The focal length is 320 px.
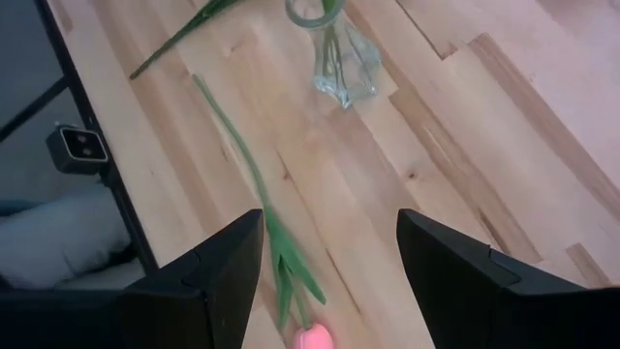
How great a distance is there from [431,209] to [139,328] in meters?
0.268

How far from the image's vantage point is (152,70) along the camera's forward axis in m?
0.378

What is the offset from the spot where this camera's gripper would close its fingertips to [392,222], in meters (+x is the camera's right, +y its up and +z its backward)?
(0.066, -0.028, -0.174)

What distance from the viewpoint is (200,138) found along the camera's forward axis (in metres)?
0.350

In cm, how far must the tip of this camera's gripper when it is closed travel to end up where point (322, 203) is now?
19.5

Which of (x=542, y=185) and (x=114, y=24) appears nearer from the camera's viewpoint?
(x=542, y=185)

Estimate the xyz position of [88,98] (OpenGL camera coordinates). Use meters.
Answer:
(-0.285, 0.094, -0.405)

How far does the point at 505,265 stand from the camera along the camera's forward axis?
0.066m

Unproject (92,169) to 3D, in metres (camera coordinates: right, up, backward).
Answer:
(-0.247, 0.002, -0.358)

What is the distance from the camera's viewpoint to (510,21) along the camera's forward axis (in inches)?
10.53

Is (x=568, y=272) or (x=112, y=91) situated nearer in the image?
(x=568, y=272)

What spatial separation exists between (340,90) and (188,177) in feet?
0.626

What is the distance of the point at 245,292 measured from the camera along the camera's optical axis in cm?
8.4

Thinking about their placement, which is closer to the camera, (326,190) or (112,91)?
(326,190)

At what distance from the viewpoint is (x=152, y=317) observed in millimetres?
42

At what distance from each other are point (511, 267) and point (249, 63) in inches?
12.74

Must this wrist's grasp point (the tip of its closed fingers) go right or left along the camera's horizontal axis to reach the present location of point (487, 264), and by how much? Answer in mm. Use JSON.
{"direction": "right", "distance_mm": 28}

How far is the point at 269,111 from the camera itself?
328mm

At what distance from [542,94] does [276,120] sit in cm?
23.6

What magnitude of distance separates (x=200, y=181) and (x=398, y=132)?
215mm

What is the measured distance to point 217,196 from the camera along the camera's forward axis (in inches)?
13.30

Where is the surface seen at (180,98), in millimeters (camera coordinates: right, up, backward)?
(-147, 83, -362)

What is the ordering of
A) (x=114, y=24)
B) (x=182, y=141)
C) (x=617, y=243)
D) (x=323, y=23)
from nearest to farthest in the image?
1. (x=323, y=23)
2. (x=617, y=243)
3. (x=182, y=141)
4. (x=114, y=24)

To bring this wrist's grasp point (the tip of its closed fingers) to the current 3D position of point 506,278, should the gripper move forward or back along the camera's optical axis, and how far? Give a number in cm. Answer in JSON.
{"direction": "back", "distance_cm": 4.8}

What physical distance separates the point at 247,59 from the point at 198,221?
18.4 centimetres

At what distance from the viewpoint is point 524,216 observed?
25.3cm

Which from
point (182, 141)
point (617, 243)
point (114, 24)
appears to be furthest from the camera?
point (114, 24)
